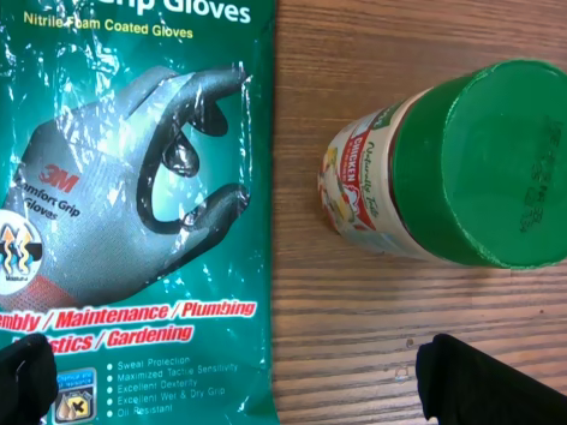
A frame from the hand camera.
(1) Would a hand coming straight in from the left edge of the frame pass the green glove pack's horizontal position before reaching the green-lidded jar's?
Solution: Yes
(2) Scanning the photo from the right edge inward, does the green glove pack show up later than the green-lidded jar?
Solution: Yes
